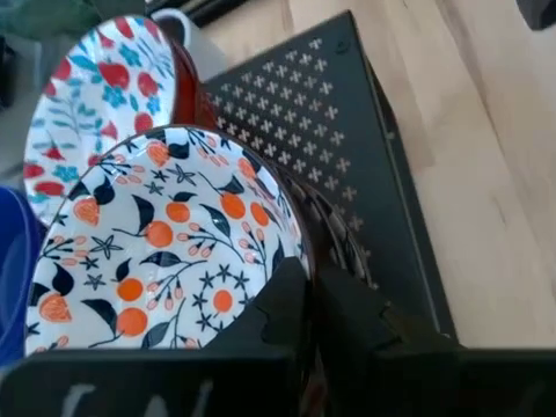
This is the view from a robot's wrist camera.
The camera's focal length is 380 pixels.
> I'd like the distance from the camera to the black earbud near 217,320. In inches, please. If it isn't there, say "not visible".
not visible
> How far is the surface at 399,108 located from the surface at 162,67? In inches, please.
8.3 inches
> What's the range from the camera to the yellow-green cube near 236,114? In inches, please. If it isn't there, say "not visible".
not visible
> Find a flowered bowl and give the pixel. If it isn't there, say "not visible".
163,236
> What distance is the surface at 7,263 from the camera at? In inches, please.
11.2 inches
